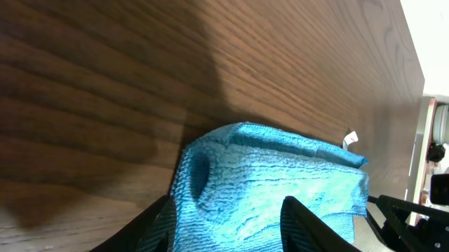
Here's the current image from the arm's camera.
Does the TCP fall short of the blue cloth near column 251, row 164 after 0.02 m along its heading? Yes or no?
yes
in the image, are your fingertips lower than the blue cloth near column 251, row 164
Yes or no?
yes
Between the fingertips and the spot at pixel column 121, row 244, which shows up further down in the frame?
the spot at pixel column 121, row 244
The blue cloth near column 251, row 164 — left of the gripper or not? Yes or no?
no
